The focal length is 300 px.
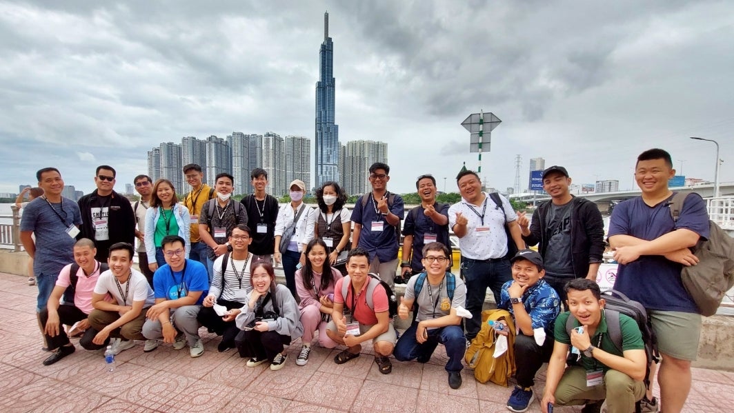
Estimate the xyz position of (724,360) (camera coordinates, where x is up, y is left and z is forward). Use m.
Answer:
(-1.48, -3.45, 2.88)

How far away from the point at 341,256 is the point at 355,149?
32.5 m

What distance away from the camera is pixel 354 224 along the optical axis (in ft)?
12.3

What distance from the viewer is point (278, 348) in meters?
2.92

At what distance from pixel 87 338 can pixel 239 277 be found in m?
1.60

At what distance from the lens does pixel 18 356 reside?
309 centimetres

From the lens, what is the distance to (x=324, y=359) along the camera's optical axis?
3.09 m

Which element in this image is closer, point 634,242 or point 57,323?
point 634,242

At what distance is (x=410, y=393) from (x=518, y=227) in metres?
1.93

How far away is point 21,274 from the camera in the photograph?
612 centimetres

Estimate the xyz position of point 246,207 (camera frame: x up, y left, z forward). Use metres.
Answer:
(-0.01, 1.71, 4.25)

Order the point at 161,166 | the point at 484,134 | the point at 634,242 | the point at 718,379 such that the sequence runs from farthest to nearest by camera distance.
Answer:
the point at 161,166
the point at 484,134
the point at 718,379
the point at 634,242

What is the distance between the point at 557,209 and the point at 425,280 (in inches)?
56.0

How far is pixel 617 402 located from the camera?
6.48 ft

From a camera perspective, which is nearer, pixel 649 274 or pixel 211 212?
pixel 649 274

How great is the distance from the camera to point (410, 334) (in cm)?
296

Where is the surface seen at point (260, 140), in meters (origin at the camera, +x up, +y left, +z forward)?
(6.59, 10.73, 30.08)

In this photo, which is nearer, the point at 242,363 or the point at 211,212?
the point at 242,363

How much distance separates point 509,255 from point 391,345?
5.06 ft

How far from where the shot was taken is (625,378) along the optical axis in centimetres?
198

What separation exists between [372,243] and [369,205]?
18.4 inches

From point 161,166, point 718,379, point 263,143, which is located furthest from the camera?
point 263,143

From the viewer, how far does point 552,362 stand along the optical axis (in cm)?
224
